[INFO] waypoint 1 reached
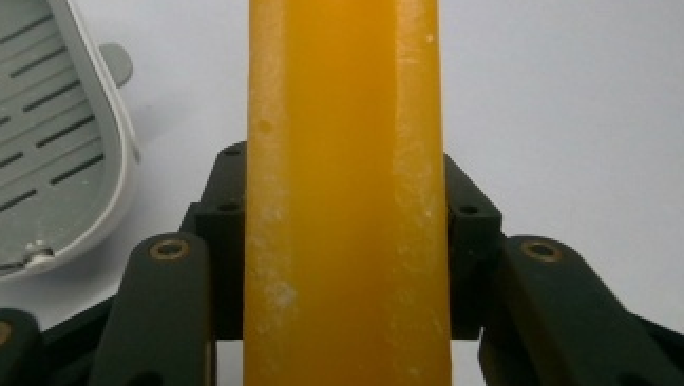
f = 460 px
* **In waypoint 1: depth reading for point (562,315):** 2.5 in.
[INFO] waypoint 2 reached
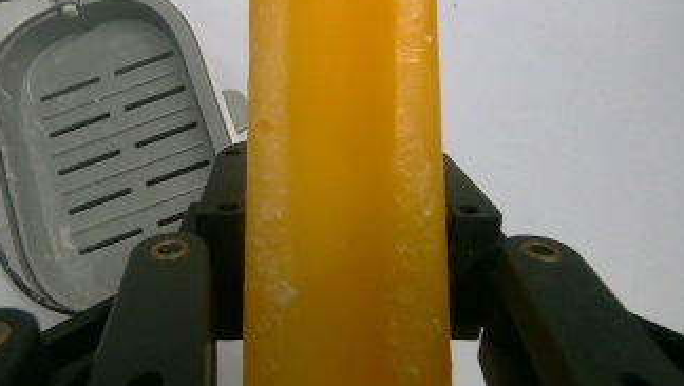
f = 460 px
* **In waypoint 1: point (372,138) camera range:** 2.9 in.
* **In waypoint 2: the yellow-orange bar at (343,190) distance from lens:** 2.9 in.
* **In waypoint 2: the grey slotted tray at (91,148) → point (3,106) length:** 1.4 in.
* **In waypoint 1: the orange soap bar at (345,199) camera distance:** 2.9 in.
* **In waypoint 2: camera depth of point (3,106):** 6.4 in.
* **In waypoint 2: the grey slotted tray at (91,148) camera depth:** 6.6 in.
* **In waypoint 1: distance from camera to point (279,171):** 2.9 in.
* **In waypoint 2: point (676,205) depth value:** 11.5 in.
